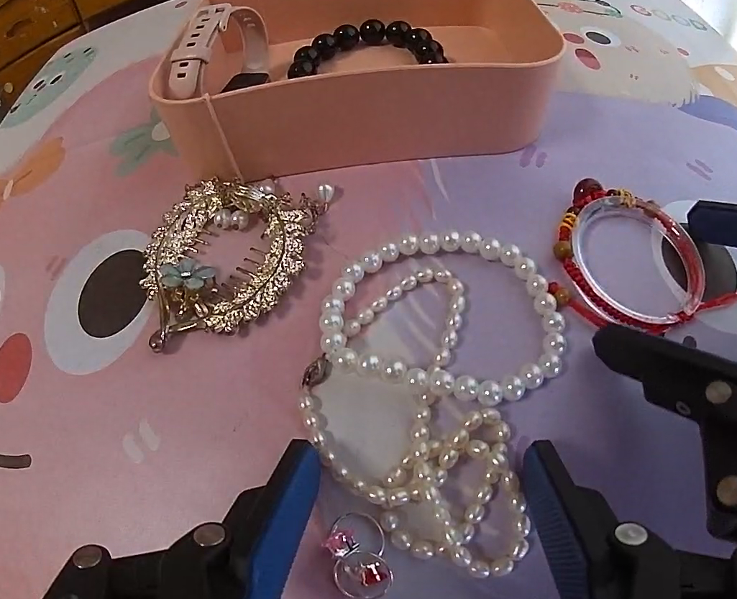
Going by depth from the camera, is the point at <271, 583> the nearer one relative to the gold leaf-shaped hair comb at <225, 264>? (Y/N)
Y
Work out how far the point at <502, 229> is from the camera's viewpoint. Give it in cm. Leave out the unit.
16.1
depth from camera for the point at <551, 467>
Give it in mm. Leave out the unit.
93
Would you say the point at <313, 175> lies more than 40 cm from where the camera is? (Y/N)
N
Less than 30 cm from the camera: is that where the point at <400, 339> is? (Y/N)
Y
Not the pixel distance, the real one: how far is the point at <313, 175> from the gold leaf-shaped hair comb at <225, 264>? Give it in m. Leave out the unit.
0.053
